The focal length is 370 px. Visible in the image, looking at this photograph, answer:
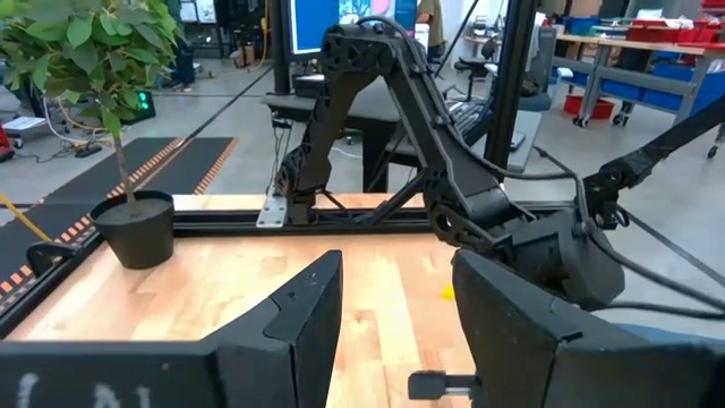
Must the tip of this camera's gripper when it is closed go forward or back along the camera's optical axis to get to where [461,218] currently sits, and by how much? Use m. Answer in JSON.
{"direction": "forward", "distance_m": 0.239}

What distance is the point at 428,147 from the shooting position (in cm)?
37.7

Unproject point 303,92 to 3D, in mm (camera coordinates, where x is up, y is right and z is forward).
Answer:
(351, -191, 1118)

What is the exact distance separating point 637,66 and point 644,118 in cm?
110.0

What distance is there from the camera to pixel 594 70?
4.435 meters

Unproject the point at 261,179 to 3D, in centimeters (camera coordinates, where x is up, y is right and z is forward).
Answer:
(22.3, -83.3, 292.7)

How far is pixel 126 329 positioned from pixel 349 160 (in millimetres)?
2712

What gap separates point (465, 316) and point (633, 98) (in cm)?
519.4

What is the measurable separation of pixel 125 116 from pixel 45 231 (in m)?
2.380

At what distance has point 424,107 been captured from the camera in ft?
1.247

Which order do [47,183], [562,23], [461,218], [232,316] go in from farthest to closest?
[562,23], [47,183], [232,316], [461,218]

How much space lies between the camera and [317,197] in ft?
2.752

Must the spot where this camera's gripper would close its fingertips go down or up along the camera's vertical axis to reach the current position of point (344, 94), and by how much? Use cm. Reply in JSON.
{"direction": "up", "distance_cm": 17.1}

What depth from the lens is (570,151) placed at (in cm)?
374.2

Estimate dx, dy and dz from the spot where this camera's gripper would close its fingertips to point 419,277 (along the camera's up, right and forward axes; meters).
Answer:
(-0.096, 0.079, 0.497)

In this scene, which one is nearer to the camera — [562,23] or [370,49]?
[370,49]

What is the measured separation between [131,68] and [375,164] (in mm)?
651

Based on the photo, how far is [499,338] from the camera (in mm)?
77

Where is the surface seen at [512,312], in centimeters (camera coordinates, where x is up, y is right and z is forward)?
(-2.0, 2.8, 7.1)

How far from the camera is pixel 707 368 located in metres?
0.035

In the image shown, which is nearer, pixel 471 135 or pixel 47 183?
pixel 471 135

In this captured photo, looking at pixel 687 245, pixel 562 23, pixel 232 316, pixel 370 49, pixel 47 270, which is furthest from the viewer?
pixel 562 23

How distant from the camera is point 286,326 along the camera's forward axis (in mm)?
63

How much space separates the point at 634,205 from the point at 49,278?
3333mm

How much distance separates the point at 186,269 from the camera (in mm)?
612

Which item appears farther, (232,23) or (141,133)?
(232,23)

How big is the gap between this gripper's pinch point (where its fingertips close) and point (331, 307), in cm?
3.0
